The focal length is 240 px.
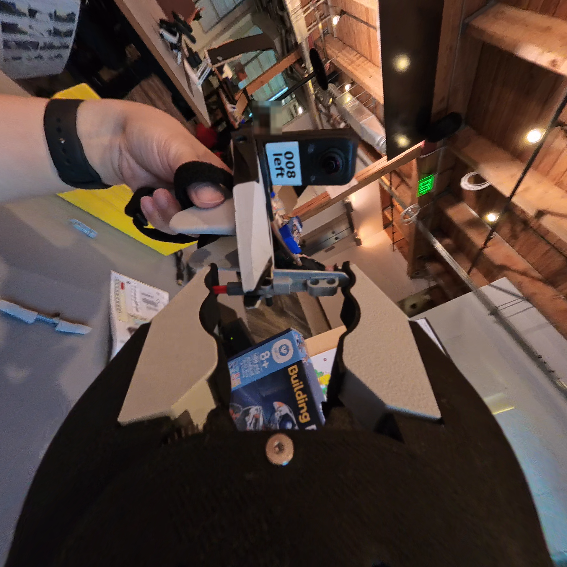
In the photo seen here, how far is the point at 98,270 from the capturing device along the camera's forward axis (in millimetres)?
407

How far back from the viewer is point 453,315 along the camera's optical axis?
4.10 metres

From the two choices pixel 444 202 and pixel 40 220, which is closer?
pixel 40 220

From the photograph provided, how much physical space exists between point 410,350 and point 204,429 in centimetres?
6.6

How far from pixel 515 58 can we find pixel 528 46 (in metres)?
0.53

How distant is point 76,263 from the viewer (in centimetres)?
37.7

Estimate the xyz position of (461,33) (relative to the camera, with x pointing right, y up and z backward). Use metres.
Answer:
(1.774, 2.489, -2.372)

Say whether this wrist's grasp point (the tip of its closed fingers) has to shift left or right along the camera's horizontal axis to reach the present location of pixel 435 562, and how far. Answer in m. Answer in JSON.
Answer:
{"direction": "right", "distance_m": 0.025}

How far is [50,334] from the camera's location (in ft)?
0.99

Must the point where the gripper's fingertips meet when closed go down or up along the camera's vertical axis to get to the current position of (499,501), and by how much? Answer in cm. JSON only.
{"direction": "down", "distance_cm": 5.5}

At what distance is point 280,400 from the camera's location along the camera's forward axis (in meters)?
0.41

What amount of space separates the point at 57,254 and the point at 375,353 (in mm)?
469

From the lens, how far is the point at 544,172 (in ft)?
8.40

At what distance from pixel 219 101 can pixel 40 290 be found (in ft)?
16.72

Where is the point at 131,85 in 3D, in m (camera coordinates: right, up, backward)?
(-0.819, 1.066, -1.282)

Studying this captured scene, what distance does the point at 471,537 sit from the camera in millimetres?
39

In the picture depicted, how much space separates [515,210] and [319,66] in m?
3.06

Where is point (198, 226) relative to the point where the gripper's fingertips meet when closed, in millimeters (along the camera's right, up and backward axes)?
(-48, 19, 16)

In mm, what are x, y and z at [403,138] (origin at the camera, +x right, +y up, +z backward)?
(1615, 1958, -3208)

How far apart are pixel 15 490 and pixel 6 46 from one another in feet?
4.99

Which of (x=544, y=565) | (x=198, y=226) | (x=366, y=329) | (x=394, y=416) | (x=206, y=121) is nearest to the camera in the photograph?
(x=544, y=565)

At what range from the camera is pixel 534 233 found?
3.03 metres

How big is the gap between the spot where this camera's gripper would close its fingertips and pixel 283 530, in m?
0.13

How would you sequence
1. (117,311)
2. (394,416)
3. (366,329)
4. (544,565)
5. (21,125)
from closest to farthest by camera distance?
1. (544,565)
2. (394,416)
3. (366,329)
4. (21,125)
5. (117,311)

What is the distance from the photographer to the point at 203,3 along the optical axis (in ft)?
16.40

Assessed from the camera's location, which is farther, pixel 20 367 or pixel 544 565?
pixel 20 367

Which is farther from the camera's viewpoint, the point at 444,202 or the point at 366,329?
the point at 444,202
